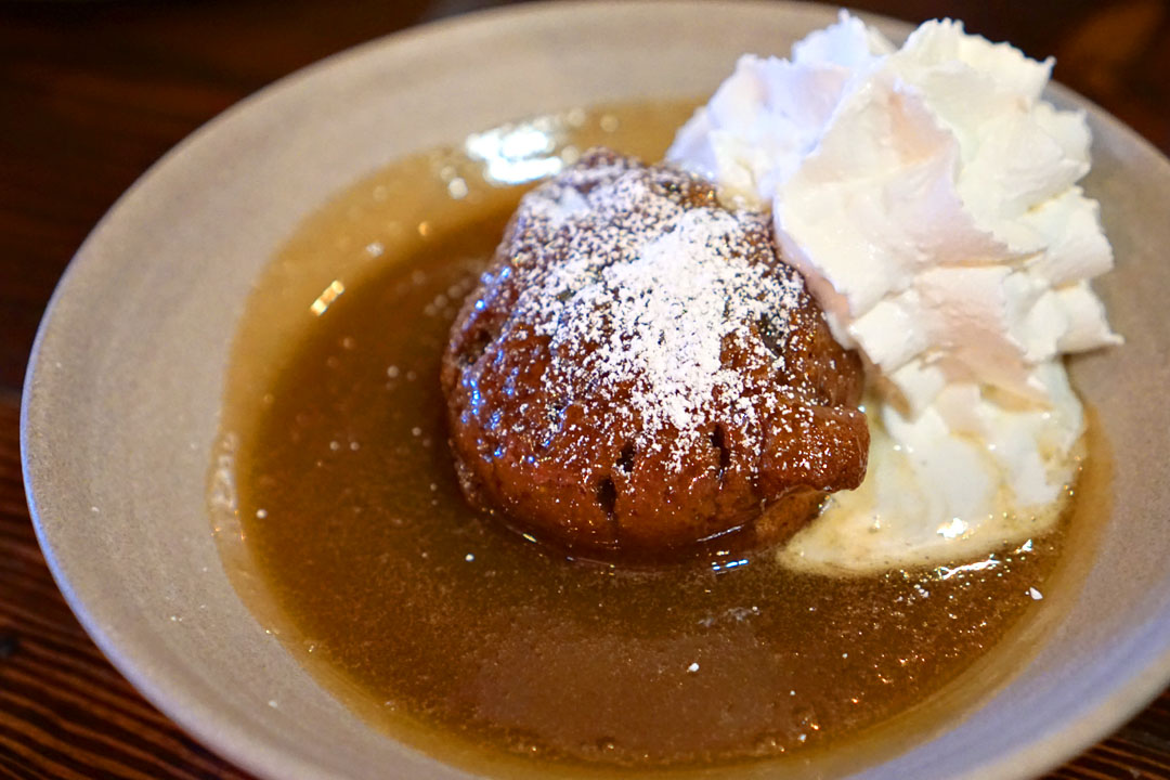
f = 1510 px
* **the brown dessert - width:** 69 mm
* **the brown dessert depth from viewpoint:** 238 mm
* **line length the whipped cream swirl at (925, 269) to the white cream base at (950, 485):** 37 mm
